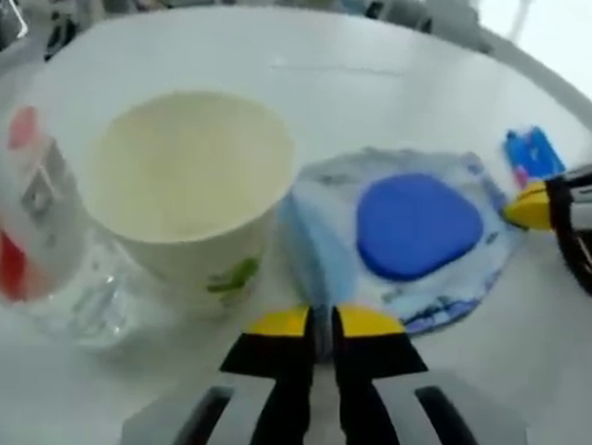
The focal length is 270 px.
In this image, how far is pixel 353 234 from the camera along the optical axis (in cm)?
15.0

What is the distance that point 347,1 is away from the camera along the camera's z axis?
6.770 ft

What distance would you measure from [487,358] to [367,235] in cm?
10.9

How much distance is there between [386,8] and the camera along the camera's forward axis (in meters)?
1.61

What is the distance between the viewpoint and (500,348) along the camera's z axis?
12.1 centimetres

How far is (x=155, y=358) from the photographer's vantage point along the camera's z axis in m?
0.10

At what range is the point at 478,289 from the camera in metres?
0.14

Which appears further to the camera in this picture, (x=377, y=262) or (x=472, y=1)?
(x=472, y=1)

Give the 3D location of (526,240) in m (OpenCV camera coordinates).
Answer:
(0.205, 0.023, 0.181)

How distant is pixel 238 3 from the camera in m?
2.08

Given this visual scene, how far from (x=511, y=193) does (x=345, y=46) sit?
1.342 ft

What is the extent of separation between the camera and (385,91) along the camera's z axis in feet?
1.05

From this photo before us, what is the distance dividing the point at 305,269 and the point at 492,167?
0.841 ft

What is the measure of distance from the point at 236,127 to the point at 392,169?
5.10 inches

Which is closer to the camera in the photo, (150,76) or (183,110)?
(183,110)

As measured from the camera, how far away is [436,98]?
34.9cm

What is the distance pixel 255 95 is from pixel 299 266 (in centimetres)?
19.7

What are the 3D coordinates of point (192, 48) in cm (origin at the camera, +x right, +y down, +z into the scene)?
(-17.0, -26.7, 34.3)

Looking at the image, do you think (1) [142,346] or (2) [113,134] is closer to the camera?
(2) [113,134]

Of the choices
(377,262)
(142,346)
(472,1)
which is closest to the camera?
(142,346)

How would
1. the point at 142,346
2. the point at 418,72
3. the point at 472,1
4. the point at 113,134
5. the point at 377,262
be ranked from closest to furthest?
the point at 113,134
the point at 142,346
the point at 377,262
the point at 418,72
the point at 472,1

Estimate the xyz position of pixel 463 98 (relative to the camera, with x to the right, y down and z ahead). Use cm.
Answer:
(29.7, -21.7, 38.2)

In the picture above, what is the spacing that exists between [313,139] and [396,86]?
8.59 inches
